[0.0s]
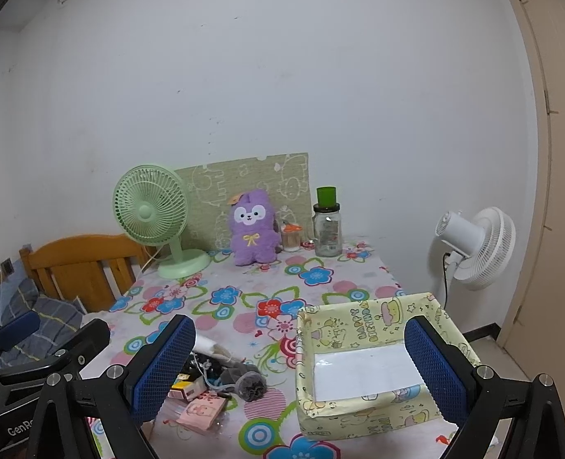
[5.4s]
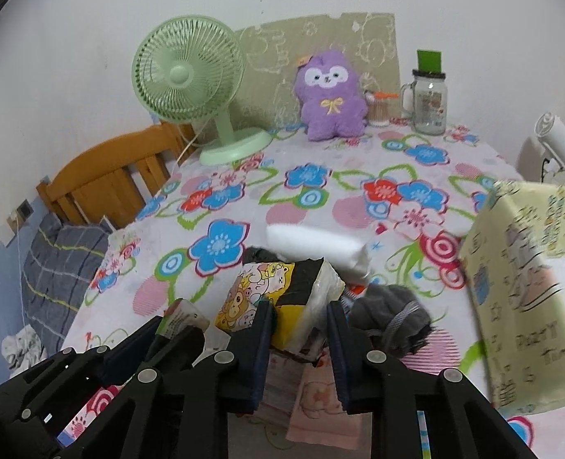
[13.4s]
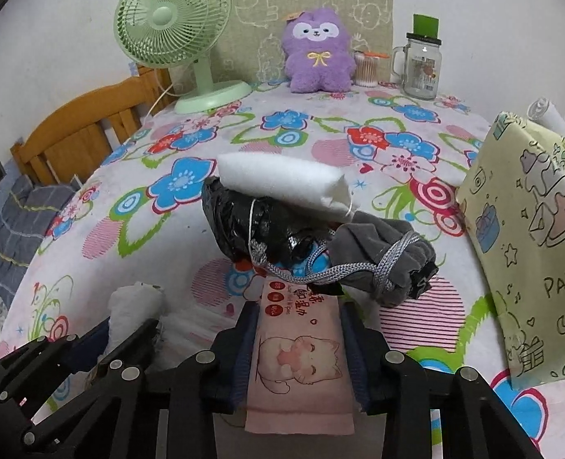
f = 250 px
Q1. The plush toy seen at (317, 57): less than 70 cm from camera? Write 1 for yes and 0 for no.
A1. 1

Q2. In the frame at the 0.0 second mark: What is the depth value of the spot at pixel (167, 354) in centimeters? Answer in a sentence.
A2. From where the picture was taken, the spot at pixel (167, 354) is about 7.9 cm away.

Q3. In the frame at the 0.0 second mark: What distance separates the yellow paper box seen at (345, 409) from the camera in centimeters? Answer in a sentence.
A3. Measured from the camera, the yellow paper box seen at (345, 409) is 17.6 cm away.

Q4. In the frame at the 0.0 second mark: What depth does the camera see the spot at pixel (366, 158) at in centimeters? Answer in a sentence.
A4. The picture puts the spot at pixel (366, 158) at a depth of 74.2 cm.

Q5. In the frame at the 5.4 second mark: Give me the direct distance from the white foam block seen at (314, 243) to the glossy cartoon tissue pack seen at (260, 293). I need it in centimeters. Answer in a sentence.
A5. Measured point to point, the white foam block seen at (314, 243) and the glossy cartoon tissue pack seen at (260, 293) are 4.8 cm apart.

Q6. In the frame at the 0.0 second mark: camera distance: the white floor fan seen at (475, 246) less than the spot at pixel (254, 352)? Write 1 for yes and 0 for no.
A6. 0

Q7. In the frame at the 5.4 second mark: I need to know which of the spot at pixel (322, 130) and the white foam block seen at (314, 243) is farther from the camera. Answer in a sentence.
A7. Looking at the spot at pixel (322, 130) and the white foam block seen at (314, 243), the one further back is the spot at pixel (322, 130).

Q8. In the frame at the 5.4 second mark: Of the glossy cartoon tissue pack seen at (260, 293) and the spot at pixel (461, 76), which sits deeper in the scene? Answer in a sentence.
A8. When the glossy cartoon tissue pack seen at (260, 293) and the spot at pixel (461, 76) are compared by camera distance, the farther is the spot at pixel (461, 76).

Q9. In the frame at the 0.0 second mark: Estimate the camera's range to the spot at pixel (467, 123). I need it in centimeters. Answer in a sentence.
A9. The camera is separated from the spot at pixel (467, 123) by 67.8 cm.

